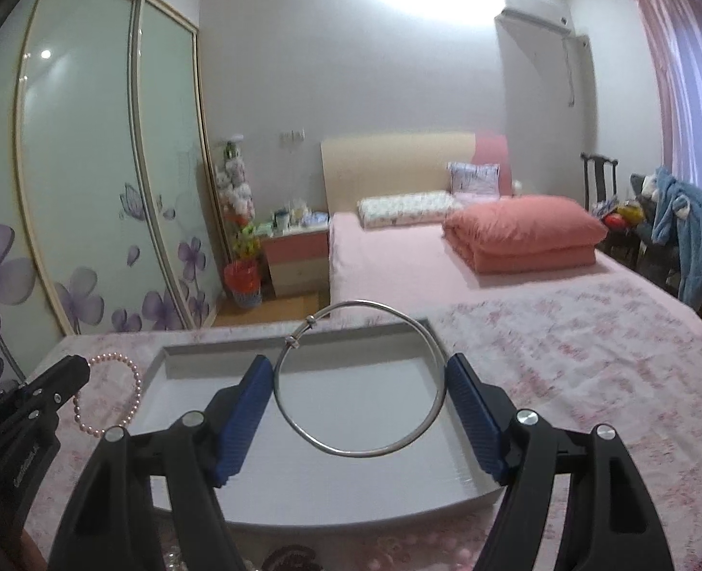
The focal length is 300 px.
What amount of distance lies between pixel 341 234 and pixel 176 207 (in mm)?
1038

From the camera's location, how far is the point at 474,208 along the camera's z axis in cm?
122.8

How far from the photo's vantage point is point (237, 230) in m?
2.063

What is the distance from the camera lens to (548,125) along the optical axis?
1.899 m

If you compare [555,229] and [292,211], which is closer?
[555,229]

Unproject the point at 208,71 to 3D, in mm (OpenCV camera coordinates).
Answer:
(-1112, -1638, 1639)

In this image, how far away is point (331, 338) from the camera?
12.36 inches

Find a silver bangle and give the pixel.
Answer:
(359, 379)

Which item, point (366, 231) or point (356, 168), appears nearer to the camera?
point (366, 231)

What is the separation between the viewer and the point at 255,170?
2015mm

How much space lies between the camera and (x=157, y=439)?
0.206 ft

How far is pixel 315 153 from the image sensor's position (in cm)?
200.1

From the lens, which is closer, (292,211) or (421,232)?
(421,232)

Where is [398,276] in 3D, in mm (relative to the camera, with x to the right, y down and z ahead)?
(191, -35, 1190)

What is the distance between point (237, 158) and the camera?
1827mm

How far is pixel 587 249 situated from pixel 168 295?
2.121 metres

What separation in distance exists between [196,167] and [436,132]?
1759 mm

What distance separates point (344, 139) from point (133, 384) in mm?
2016
